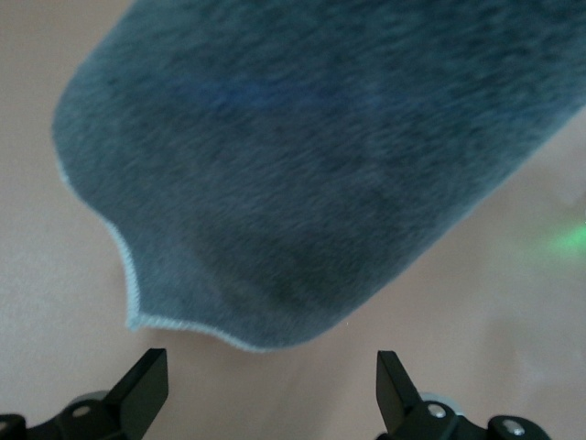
Relative to the camera, the towel seen at (271, 153) sits at a depth of 12.2 cm.
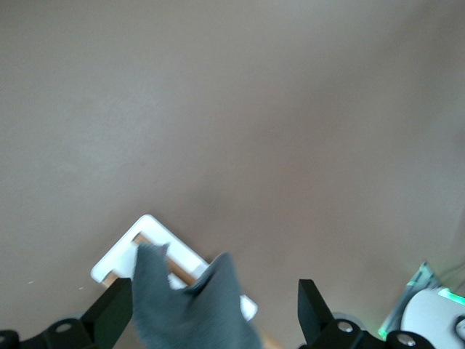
Relative to the camera, the cloth seen at (196, 316) sits at a depth of 27.2 cm.
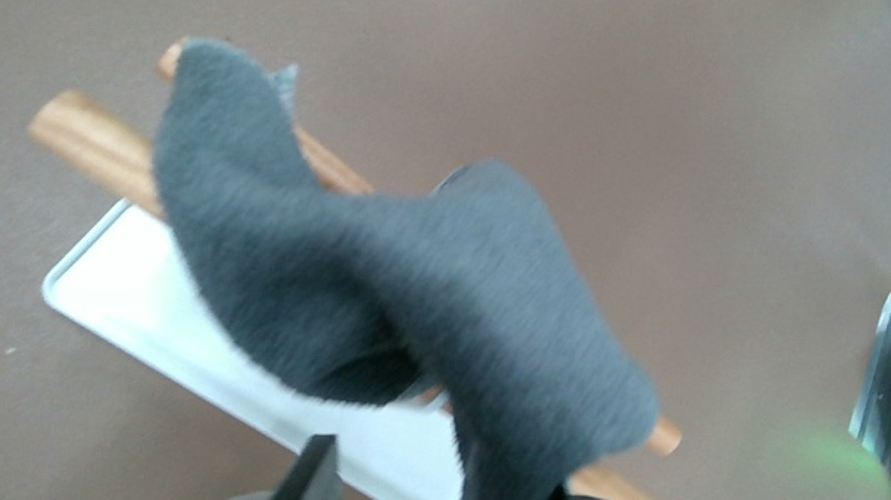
Relative to the camera, the cloth seen at (376, 297) sits at a depth of 12.2 cm.
